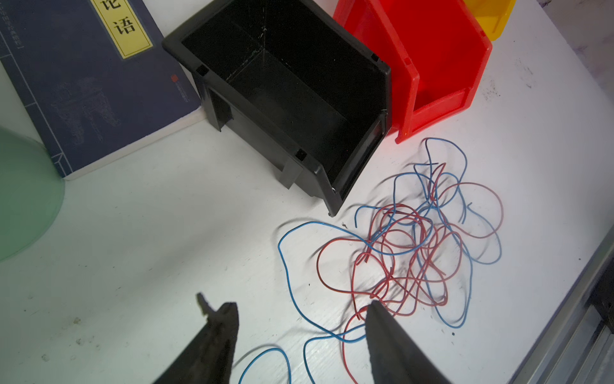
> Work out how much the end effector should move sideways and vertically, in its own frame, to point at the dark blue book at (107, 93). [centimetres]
18.0cm to the left and 7.2cm up
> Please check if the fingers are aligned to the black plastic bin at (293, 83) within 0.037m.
No
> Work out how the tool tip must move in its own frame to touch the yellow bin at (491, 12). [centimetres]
27.0cm to the right, 16.0cm up and 31.9cm forward
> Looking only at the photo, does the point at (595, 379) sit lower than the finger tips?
Yes
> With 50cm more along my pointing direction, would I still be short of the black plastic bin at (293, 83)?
No
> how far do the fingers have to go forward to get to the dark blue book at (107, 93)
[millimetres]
151mm
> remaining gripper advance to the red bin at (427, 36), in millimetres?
264mm
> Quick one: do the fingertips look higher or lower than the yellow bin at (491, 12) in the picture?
Lower
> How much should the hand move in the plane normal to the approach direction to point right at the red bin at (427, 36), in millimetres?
159mm to the right and 127mm up
